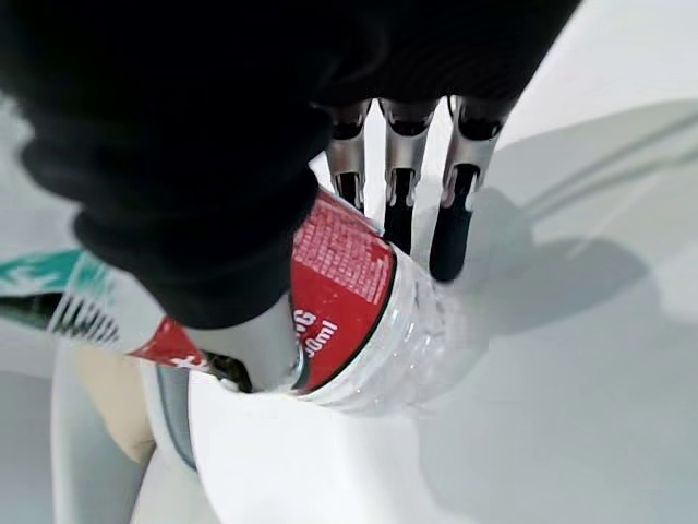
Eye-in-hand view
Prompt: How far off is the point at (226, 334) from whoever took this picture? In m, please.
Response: About 0.076 m.

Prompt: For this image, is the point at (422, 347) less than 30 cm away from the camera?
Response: Yes.

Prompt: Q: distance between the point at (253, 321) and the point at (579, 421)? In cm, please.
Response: About 12.9 cm.

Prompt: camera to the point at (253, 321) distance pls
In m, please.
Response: About 0.076 m.

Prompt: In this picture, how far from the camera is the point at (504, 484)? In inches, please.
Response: About 5.5 in.

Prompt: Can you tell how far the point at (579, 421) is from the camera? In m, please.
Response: About 0.129 m.

